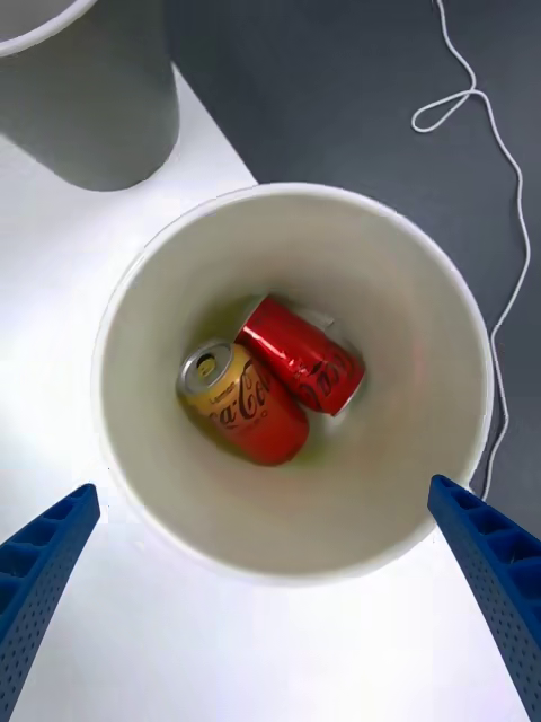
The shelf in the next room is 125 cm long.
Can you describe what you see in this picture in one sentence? I'm looking down into a round white bin holding two soda cans, one red and one yellow and red, with blue gripper fingers at either side, another bin at the top left, and a white cord on a dark surface at the right.
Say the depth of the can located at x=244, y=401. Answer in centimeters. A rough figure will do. 35 centimeters
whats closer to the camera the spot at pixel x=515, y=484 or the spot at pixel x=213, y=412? the spot at pixel x=213, y=412
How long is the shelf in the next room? 125 cm
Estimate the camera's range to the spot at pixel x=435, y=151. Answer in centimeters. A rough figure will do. 49 centimeters
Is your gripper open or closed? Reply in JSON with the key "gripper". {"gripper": "open"}
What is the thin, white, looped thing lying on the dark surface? A white cord
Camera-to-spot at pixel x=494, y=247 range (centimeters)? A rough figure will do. 48 centimeters
